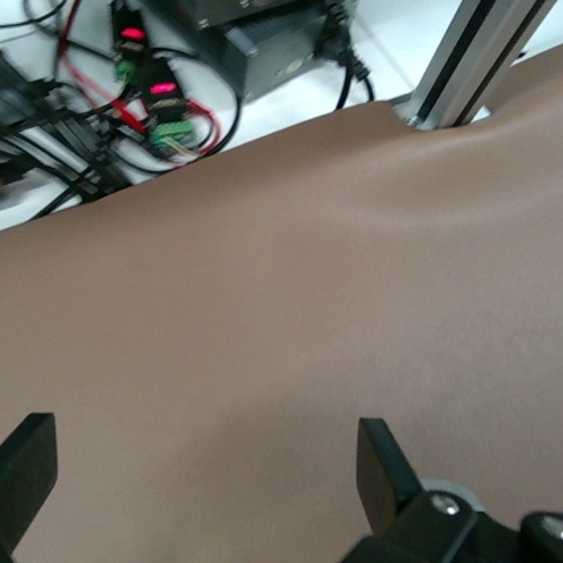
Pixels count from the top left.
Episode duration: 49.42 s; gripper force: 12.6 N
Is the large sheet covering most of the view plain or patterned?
Plain

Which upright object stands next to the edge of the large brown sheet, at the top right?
A metal post

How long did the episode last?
49.42 s

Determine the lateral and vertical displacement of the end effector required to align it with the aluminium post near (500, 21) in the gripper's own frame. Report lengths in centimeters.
right: 17.4cm / up: 19.3cm

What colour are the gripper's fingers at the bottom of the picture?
The gripper's fingers are black.

